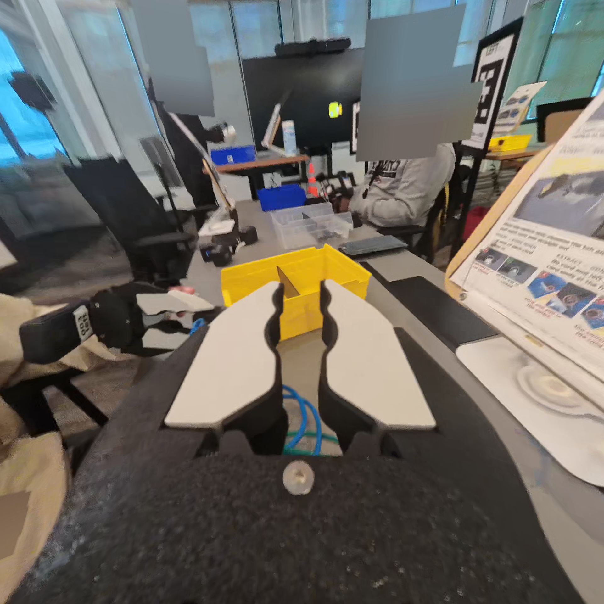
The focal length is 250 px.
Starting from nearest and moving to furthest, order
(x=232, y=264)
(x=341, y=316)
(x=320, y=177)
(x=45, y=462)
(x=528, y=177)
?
(x=341, y=316), (x=528, y=177), (x=45, y=462), (x=232, y=264), (x=320, y=177)

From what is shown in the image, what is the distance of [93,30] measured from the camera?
3.541m

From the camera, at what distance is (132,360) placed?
1.555 meters

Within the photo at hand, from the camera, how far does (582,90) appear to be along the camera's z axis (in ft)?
14.806

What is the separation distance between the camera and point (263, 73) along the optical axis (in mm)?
3010

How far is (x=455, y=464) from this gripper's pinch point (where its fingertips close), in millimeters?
105

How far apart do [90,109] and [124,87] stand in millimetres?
614

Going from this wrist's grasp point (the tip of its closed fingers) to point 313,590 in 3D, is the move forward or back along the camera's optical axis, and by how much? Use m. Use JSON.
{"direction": "back", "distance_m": 0.106}

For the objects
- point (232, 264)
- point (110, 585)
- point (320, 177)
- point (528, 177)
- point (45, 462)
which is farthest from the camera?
point (320, 177)

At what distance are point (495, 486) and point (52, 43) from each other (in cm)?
591.1

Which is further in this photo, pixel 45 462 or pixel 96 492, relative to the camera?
pixel 45 462

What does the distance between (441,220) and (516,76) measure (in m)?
5.650

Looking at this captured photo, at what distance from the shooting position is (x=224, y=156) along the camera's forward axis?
1844 mm

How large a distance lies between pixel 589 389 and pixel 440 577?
1.021 feet

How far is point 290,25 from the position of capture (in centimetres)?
382.9

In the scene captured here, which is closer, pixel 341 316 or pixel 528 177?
pixel 341 316

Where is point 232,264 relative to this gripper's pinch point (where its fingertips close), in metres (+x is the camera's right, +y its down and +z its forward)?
(-0.251, -0.129, 0.781)

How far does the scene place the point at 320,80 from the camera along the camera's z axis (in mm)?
3191

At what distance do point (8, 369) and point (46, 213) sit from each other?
4835mm

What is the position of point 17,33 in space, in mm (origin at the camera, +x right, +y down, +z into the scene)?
(-3525, -3334, 3143)

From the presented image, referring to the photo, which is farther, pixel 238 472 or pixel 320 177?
pixel 320 177

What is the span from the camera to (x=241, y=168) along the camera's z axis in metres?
1.771

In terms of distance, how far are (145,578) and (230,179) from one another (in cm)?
534.6

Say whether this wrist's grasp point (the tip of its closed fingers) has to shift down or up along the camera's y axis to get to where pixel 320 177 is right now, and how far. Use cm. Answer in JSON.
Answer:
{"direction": "up", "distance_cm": 102.4}

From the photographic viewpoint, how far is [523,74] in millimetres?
4467

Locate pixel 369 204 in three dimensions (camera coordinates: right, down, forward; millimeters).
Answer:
(324, -468, 1211)

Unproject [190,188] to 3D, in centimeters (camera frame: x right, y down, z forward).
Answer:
(-88.7, -90.0, 201.6)
